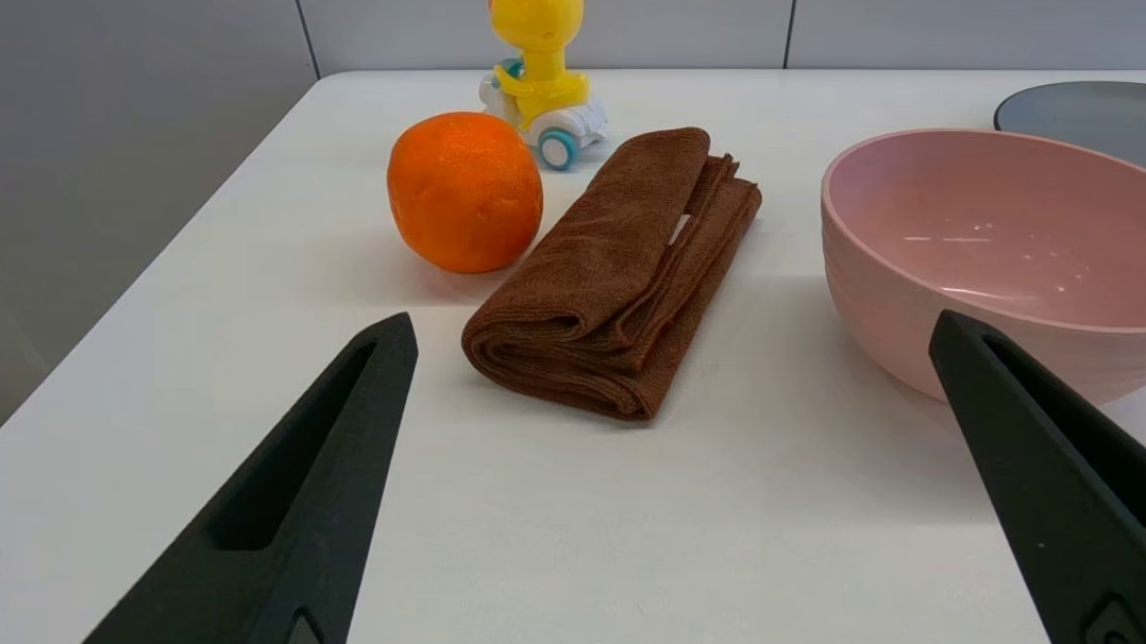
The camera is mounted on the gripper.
The folded brown cloth has a width of 8.3 cm.
Of the folded brown cloth and the yellow duck, the shallower in depth is the folded brown cloth.
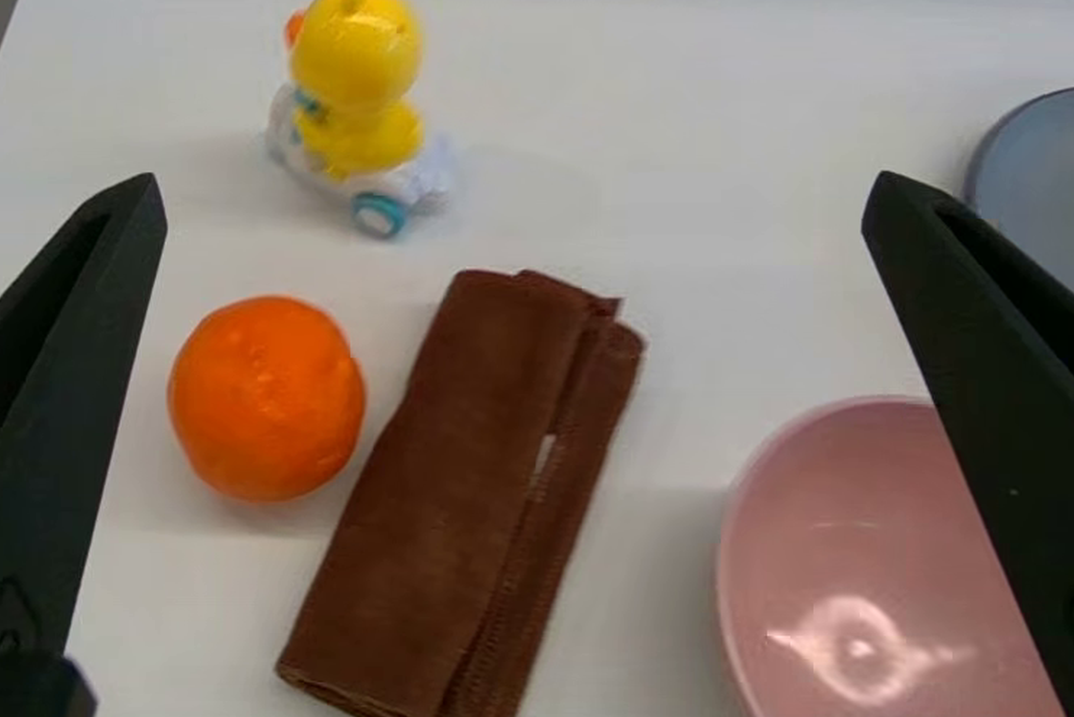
The orange has a width of 6.9 cm.
